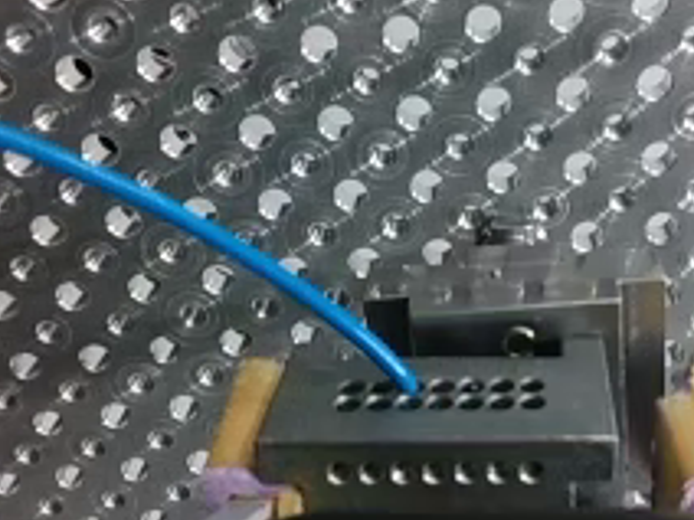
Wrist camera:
Is the surface at [155, 129] more in the foreground than the dark grey perforated connector at [443, 430]? Return JSON. -> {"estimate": false}
Is it the surface at [312, 488] or the surface at [73, 498] that's farther from the camera? Return JSON. -> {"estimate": "surface at [73, 498]"}
Distance from the dark grey perforated connector at [443, 430] to the surface at [73, 498], in centimeters? Return JSON. -> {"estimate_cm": 23.7}
How far from the surface at [456, 158] is the surface at [531, 430], in centimeters? Return JSON. -> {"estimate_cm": 15.3}
the depth at the surface at [531, 430], in centimeters? Return JSON. -> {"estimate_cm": 12.0}
Please tell me the depth of the surface at [283, 318] as seen from the camera. Report lengths in centimeters. Return JSON. -> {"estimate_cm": 29.5}
